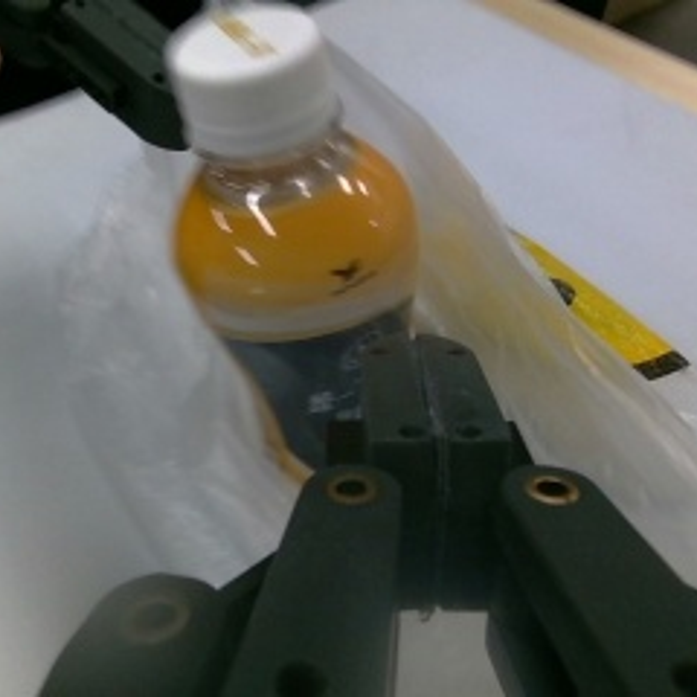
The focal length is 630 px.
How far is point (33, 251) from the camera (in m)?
0.353
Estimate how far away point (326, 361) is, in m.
0.148
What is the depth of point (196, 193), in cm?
14.6
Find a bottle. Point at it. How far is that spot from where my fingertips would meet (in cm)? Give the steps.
Where the fingertips would meet: at (406, 384), depth ≈ 11.2 cm
Bottle: at (294, 242), depth ≈ 13.4 cm
Ahead = object depth − fingertip depth = 13.4 − 11.2 = 2.2 cm
Right of the fingertips ≈ -2.2 cm
Down from the fingertips ≈ -2.9 cm
Straight-line distance = √(ahead² + right² + down²) = √(2.2² + (-2.2)² + (-2.9)²) = 4.3 cm
